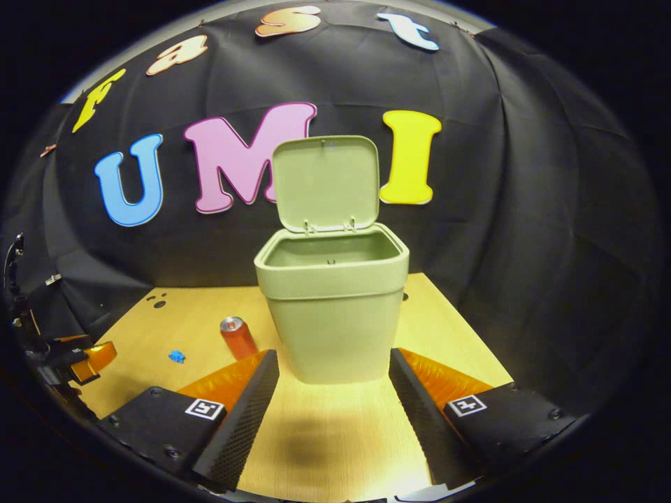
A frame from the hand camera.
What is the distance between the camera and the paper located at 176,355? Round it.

Close to 40 cm.

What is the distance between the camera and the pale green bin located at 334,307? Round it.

Close to 27 cm.

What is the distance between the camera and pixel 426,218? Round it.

Close to 61 cm.

